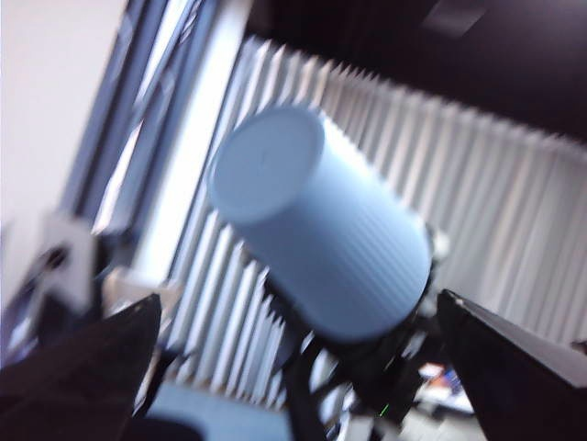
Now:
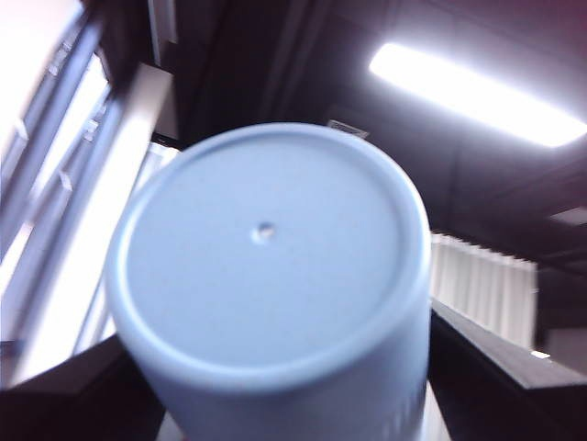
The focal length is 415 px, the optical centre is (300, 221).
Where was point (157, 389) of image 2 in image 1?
on the gripper
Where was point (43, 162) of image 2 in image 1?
[144, 67]
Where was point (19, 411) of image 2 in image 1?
on the gripper
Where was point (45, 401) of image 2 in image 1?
on the gripper
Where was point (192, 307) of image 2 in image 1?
moved
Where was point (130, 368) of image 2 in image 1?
on the gripper
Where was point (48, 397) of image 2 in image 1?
on the gripper
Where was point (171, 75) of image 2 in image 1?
out of view
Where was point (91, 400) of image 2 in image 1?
on the gripper
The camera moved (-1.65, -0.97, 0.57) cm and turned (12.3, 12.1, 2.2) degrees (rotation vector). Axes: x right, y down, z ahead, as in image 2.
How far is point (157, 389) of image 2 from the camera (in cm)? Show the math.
Same point in image 1: it moves with the camera, so can't triangulate
Depth ≈ 7.5 cm
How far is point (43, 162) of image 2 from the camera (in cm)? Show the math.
Same point in image 1: (144, 67)
Lens distortion: small
Without the rotation = (144, 67) rotated by (-12.3, -12.1, -2.2) degrees = (41, 159)
Shift in y = 159 - 162 = -3 px, too small to triangulate
Depth ≈ 237.3 cm
